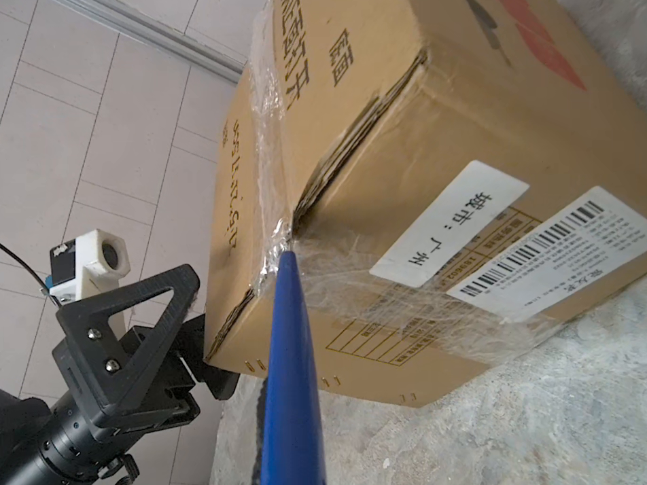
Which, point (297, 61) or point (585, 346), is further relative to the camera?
point (585, 346)

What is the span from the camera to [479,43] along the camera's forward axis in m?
0.176

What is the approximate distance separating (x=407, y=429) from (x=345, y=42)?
0.930 ft

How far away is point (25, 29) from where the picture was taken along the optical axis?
29.72 inches

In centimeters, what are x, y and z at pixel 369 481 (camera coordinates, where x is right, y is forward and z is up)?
(3.8, 38.2, -19.4)

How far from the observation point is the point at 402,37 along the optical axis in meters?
0.158

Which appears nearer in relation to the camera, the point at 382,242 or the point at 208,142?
the point at 382,242

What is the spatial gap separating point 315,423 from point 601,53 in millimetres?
325

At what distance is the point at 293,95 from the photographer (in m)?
0.216

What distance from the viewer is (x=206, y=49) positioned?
0.884m

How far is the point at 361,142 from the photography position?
166 millimetres

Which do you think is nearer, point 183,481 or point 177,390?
point 177,390

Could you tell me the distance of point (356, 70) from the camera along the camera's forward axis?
0.578ft

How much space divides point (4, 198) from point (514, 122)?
77.5cm

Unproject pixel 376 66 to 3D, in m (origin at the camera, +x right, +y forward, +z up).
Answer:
(0.017, 0.166, 0.056)

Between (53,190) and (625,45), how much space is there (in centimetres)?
75.9

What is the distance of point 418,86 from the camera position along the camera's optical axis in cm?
15.1

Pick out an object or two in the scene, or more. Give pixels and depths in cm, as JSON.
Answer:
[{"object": "crumpled tape", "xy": [276, 232], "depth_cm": 19.7}, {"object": "white labels", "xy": [554, 250], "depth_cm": 22.3}, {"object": "blue knife", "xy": [287, 385], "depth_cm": 10.4}]
